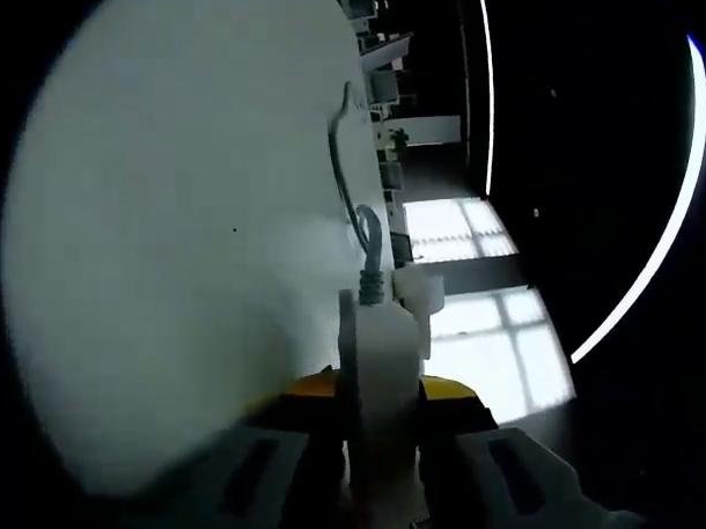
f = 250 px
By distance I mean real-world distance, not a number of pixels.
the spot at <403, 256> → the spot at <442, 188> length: 2.6 metres
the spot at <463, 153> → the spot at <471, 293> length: 3.8 metres
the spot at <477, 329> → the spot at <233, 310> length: 3.0 metres
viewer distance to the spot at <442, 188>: 4.6 metres
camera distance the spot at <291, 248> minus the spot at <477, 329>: -2.4 metres
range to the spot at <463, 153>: 4.9 metres
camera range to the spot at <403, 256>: 2.9 metres
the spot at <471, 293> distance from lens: 2.9 metres
